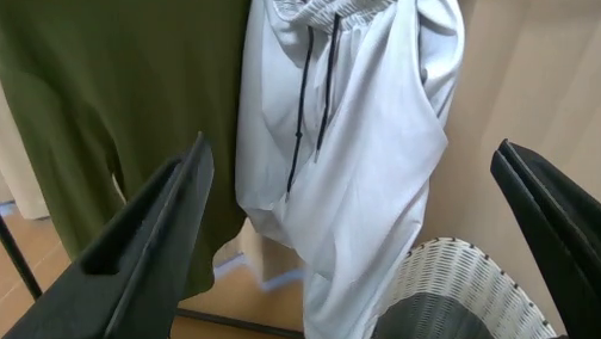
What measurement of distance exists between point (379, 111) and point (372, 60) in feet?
0.166

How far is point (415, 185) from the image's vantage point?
386 mm

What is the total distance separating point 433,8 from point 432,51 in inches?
1.44

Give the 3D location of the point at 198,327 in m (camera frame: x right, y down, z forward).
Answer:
(-0.268, 0.420, 1.047)

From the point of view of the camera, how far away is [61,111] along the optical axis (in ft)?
1.431

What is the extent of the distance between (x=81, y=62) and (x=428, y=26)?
355mm

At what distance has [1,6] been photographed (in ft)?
1.169

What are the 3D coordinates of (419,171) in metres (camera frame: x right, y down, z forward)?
(0.119, 0.002, 0.381)

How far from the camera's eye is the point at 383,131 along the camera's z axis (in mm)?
389

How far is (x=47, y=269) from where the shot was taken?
1152 mm

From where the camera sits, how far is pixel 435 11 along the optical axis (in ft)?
1.065

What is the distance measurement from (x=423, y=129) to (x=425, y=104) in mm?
25

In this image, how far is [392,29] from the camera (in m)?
0.352

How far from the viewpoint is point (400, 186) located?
39.6 cm

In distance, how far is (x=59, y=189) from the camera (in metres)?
0.470

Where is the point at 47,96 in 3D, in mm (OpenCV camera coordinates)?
(-263, -77, 419)
